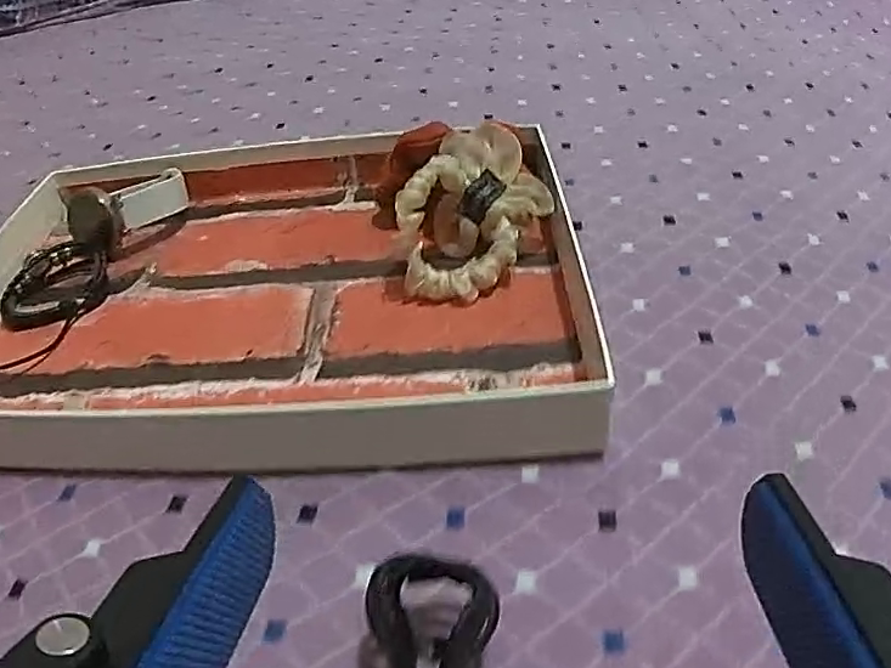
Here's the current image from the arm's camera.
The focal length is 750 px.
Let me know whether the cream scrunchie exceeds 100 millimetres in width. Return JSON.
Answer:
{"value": false}
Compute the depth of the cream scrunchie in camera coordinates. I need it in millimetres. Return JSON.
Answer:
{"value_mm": 383}
